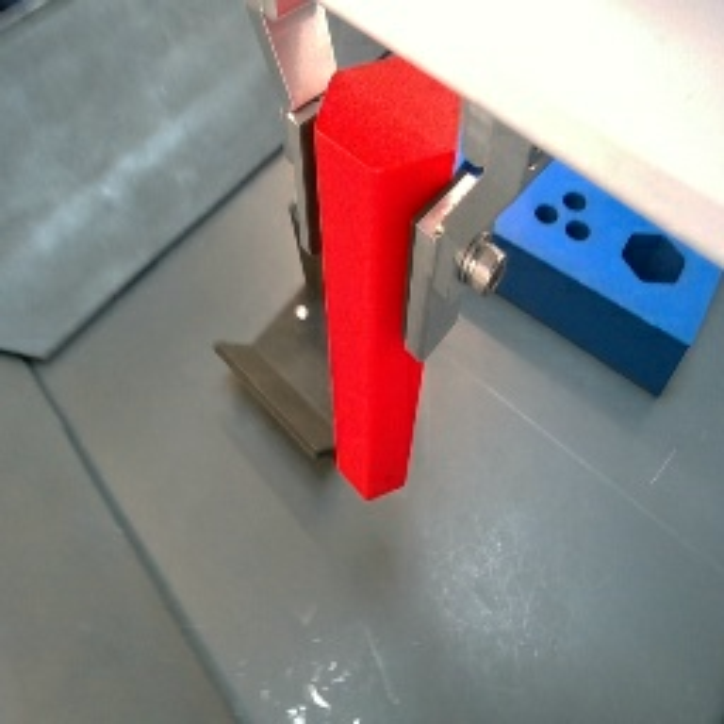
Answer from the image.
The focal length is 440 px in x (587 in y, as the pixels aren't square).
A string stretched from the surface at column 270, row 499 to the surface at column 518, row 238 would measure 24.7 cm.
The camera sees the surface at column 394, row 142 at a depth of 11.0 cm.
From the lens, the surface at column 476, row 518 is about 30.7 cm away.
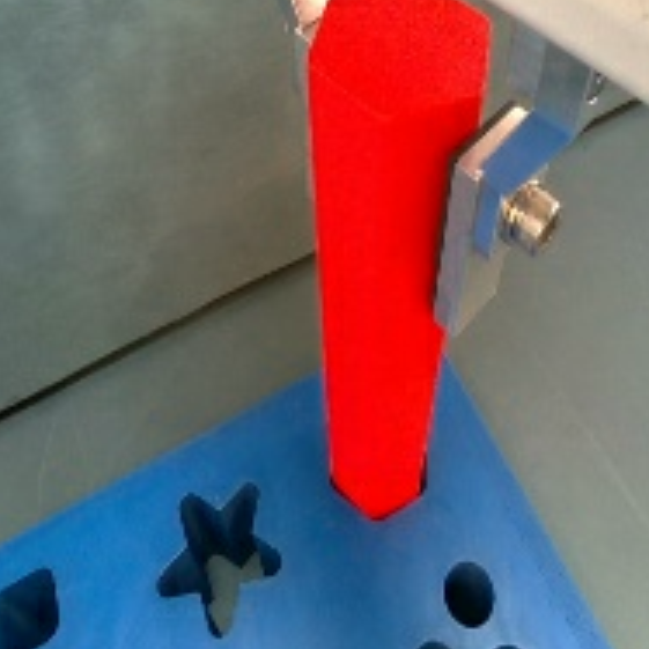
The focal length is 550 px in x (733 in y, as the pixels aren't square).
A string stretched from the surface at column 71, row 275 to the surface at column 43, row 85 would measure 7.5 cm.
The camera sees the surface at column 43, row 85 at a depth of 29.1 cm.
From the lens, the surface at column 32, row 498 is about 28.0 cm away.
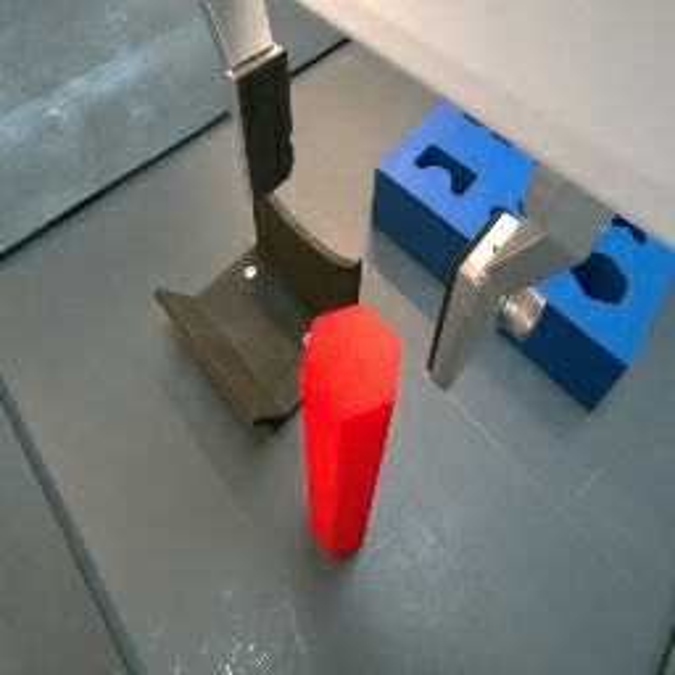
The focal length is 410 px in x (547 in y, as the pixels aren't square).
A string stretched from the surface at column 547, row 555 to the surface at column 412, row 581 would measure 9.2 cm.
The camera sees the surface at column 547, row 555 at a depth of 27.1 cm.
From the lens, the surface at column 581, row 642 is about 25.0 cm away.
